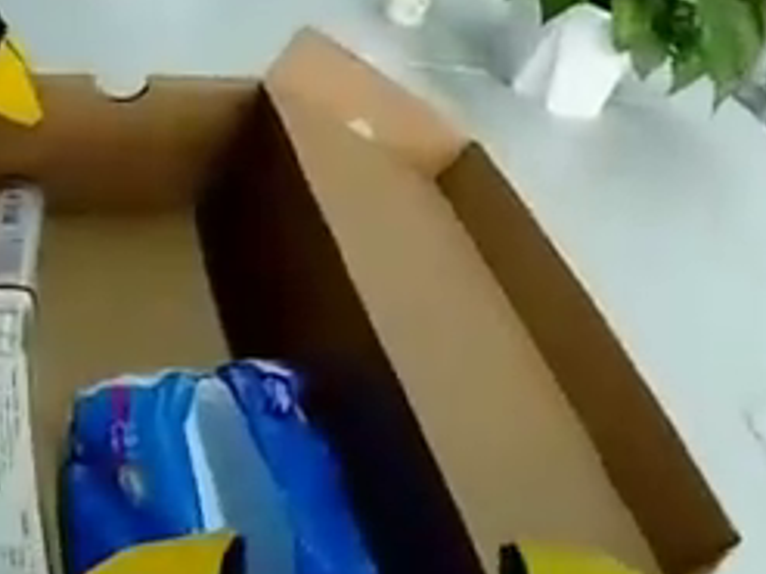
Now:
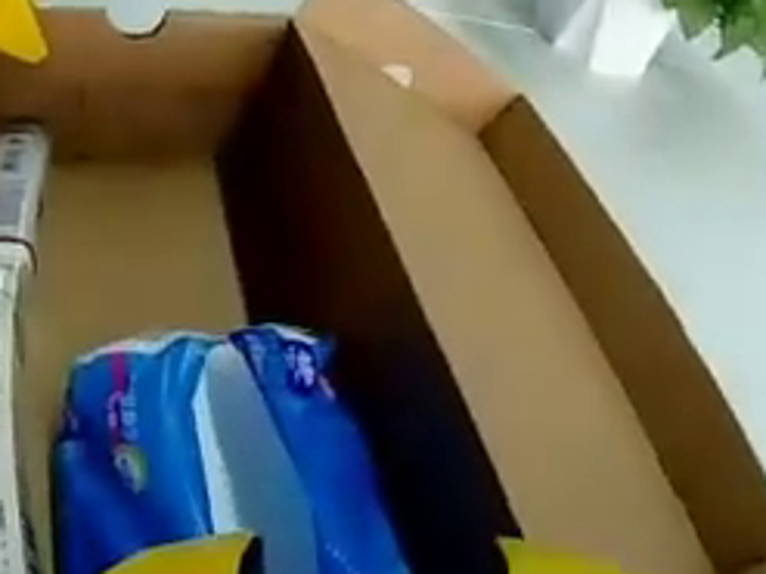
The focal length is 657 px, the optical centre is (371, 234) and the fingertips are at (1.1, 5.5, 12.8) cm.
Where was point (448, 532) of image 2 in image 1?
[410, 534]
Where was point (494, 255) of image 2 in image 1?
[448, 293]
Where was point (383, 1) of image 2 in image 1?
[344, 62]
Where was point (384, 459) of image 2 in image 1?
[352, 473]
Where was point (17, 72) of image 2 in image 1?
[14, 134]
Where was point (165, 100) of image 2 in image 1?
[148, 157]
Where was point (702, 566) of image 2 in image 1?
[650, 564]
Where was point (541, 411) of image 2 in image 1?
[494, 430]
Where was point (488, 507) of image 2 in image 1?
[444, 514]
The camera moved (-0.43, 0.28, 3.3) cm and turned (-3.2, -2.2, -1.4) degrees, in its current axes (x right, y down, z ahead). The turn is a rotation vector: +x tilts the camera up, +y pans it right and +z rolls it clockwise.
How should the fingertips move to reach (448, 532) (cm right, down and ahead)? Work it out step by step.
In image 1: (410, 534)
Lens distortion: significant, but it mostly cancels in the depth
Corrected for the turn = (410, 534) rotated by (3.2, 2.2, 1.4) degrees = (427, 493)
Shift in y = 493 - 532 = -39 px
Pixels from centre = 493 - 234 = 259 px
Depth = (focal length · move down - pixels from centre · move ahead) / shift = (657 · 0.28 - 259 · 3.3) / (-39) = (183.96 - 854.7) / (-39) = -670.74 / (-39) = 17.2 cm
Right of the camera ≈ 2.2 cm
Down from the camera ≈ 8.4 cm
From the fingertips = (right, down, depth) - fingertips = (2.2, 8.4, 17.2) - (1.1, 5.5, 12.8) = (1.1, 2.9, 4.4) cm
Between the fingers? no
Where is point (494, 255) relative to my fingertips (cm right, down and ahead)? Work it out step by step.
In image 1: (448, 293)
Lens distortion: small
Corrected for the turn = (448, 293) rotated by (3.2, 2.2, 1.4) degrees = (472, 259)
Shift in x = 472 - 494 = -22 px
Pixels from centre = 472 - 371 = 101 px
Depth = (focal length · move right - pixels from centre · move ahead) / shift = (657 · (-0.43) - 101 · 3.3) / (-22) = (-282.51 - 333.3) / (-22) = -615.81 / (-22) = 28.0 cm
Right of the camera = (x - centre x) · depth / focal length = (494 - 371) · 28.0 / 657 = 5.2 cm
Down from the camera = (y - centre y) · depth / focal length = (255 - 234) · 28.0 / 657 = 0.9 cm
From the fingertips = (right, down, depth) - fingertips = (5.2, 0.9, 28.0) - (1.1, 5.5, 12.8) = (4.1, -4.6, 15.2) cm
Between the fingers? no
